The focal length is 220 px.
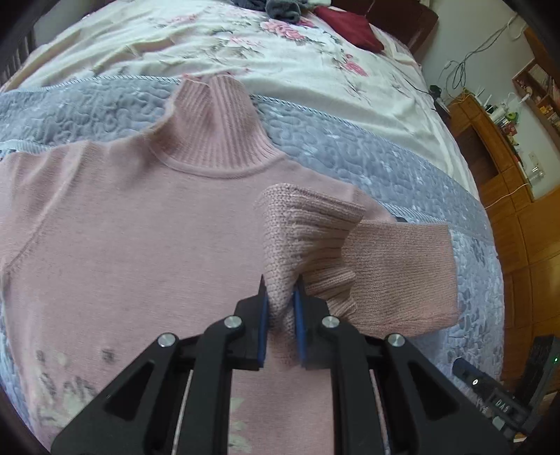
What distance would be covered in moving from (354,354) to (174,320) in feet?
0.489

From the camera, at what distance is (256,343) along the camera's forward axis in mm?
72

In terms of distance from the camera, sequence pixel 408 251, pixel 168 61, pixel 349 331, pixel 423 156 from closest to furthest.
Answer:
pixel 349 331 < pixel 408 251 < pixel 168 61 < pixel 423 156

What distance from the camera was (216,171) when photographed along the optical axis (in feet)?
0.739

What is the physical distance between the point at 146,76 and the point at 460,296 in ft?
2.078

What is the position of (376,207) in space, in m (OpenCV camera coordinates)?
(0.126, -0.030, 0.263)

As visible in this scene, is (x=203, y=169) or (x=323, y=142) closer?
(x=203, y=169)

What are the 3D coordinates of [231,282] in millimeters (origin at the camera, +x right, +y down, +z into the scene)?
(-44, 46, 182)

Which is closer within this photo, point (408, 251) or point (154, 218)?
point (154, 218)

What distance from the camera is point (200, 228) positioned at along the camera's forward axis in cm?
19.4

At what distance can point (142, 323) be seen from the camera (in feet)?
0.458

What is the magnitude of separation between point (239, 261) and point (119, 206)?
13.7 cm

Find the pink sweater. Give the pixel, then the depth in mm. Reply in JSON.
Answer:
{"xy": [140, 245], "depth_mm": 166}

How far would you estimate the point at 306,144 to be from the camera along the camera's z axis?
11.31 inches

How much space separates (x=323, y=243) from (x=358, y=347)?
82 mm

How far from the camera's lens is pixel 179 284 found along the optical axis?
0.166 m

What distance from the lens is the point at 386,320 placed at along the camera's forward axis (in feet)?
0.583

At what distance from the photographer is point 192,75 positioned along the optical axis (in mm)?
254
